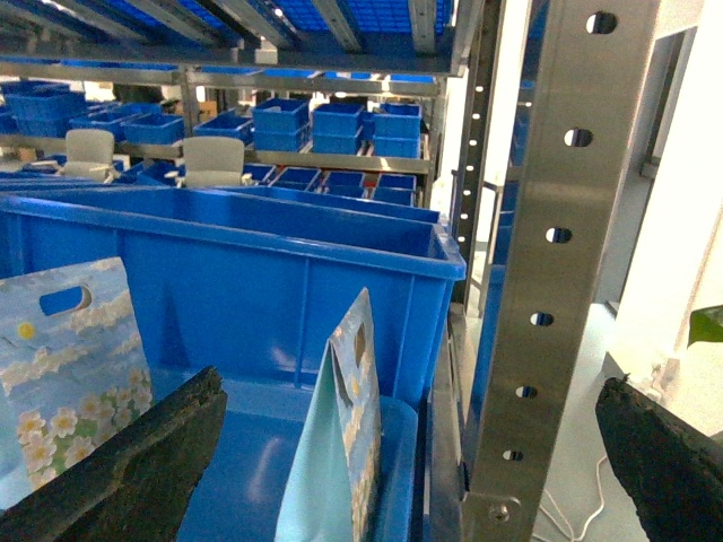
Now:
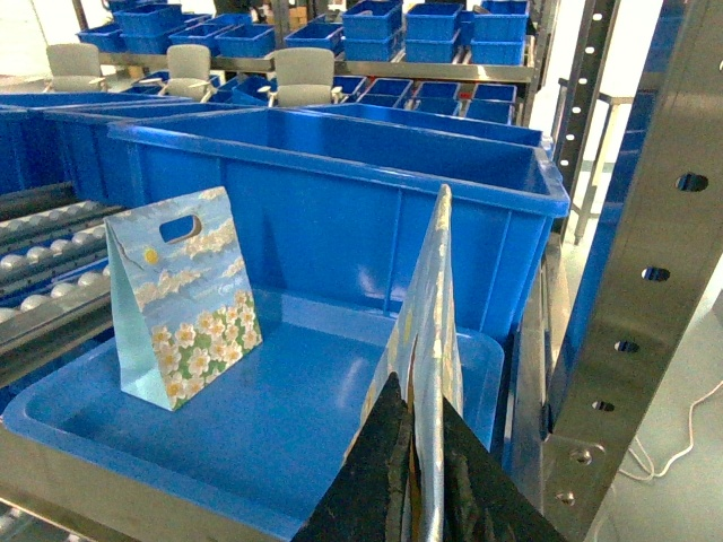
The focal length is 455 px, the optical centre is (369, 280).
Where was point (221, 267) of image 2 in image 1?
[114, 343]
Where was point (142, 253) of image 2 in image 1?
[15, 327]
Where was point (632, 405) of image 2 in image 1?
[538, 453]
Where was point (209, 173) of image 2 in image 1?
[104, 246]
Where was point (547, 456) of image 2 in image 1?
[467, 517]
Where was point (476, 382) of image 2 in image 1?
[392, 448]
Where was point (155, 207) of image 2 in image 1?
[35, 277]
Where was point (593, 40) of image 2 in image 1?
[474, 134]
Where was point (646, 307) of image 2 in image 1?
[539, 352]
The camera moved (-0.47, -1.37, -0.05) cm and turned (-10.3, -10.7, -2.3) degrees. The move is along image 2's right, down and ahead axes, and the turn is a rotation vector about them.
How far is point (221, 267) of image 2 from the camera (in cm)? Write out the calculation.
Same point in image 1: (114, 343)
Lens distortion: small
Without the rotation = (114, 343) rotated by (10.3, 10.7, 2.3) degrees = (217, 251)
Disparity in y = 251 − 267 = -16 px
Pixels from centre = 251 − 280 = -29 px
Depth = (focal length × move down − pixels from centre × move ahead) / disparity = (455 × (-1.37) − (-29) × (-0.05)) / (-16) = (-623.35 − 1.45) / (-16) = -624.8 / (-16) = 39.0 cm
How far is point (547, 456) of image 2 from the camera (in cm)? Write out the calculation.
Same point in image 1: (467, 517)
Lens distortion: small
Without the rotation = (467, 517) rotated by (10.3, 10.7, 2.3) degrees = (542, 436)
Disparity in y = 436 − 456 = -20 px
Pixels from centre = 436 − 280 = 156 px
Depth = (focal length × move down − pixels from centre × move ahead) / disparity = (455 × (-1.37) − 156 × (-0.05)) / (-20) = (-623.35 − (-7.8)) / (-20) = -615.55 / (-20) = 30.8 cm
